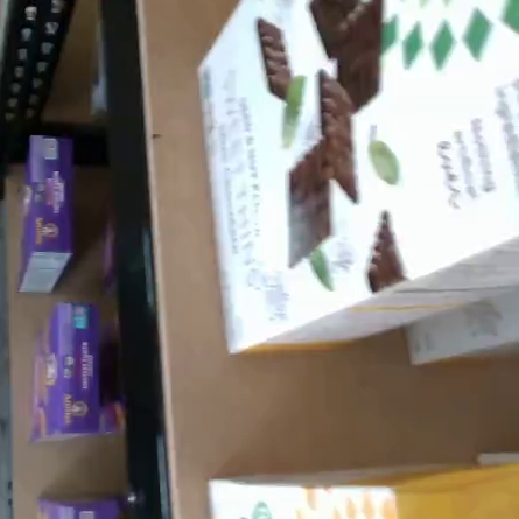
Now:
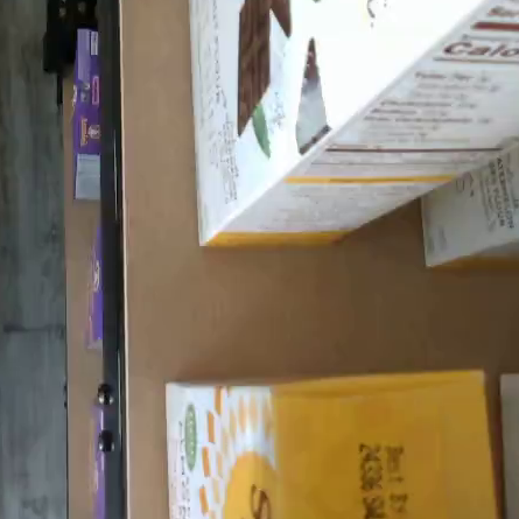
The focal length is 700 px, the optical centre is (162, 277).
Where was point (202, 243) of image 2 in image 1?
[233, 350]
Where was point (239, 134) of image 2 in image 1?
[290, 267]
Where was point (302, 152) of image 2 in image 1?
[373, 291]
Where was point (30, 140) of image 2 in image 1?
out of view
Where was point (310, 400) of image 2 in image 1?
[425, 494]
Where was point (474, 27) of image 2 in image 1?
out of view
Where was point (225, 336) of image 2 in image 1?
[257, 434]
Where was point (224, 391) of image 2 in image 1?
[320, 490]
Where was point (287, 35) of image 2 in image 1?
[354, 202]
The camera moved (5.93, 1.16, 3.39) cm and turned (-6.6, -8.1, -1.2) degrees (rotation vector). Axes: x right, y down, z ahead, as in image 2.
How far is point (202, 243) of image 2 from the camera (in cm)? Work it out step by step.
Match in image 1: (233, 350)
Lens distortion: small
With the camera's turn undone = (233, 350) rotated by (6.6, 8.1, 1.2) degrees = (334, 272)
Shift in x = 334 - 202 = 132 px
Pixels from centre = 334 - 162 = 172 px
Depth = (focal length × move right - pixels from centre × move ahead) / shift = (700 × 5.93 - 172 × 3.39) / 132 = (4151 - 583.08) / 132 = 3567.92 / 132 = 27.0 cm
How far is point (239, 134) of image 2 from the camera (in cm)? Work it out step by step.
Match in image 1: (290, 267)
Lens distortion: small
With the camera's turn undone = (290, 267) rotated by (6.6, 8.1, 1.2) degrees = (398, 188)
Shift in x = 398 - 239 = 159 px
Pixels from centre = 398 - 162 = 236 px
Depth = (focal length × move right - pixels from centre × move ahead) / shift = (700 × 5.93 - 236 × 3.39) / 159 = (4151 - 800.04) / 159 = 3350.96 / 159 = 21.1 cm
